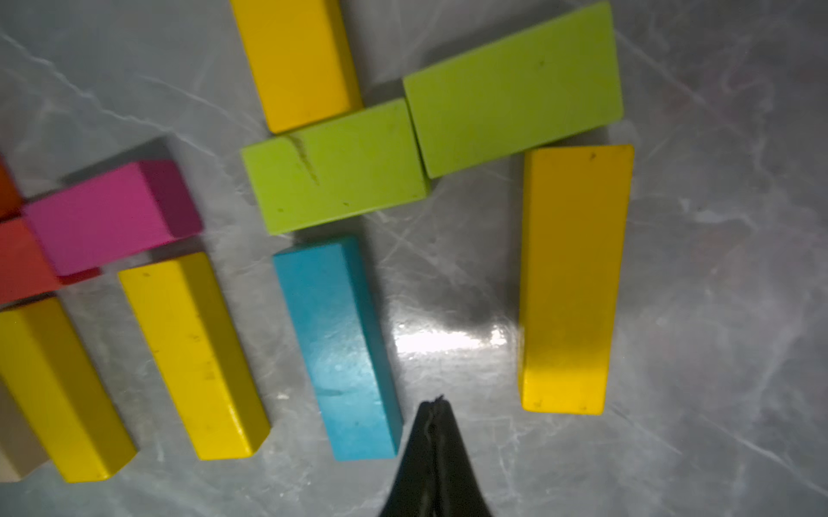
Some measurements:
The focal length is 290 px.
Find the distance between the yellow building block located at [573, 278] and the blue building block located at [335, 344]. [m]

About 0.09 meters

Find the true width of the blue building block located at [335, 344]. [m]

About 0.03 meters

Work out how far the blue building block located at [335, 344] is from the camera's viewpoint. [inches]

About 4 inches

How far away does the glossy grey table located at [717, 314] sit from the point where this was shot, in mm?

About 108 millimeters

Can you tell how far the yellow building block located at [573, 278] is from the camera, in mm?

About 95 millimeters

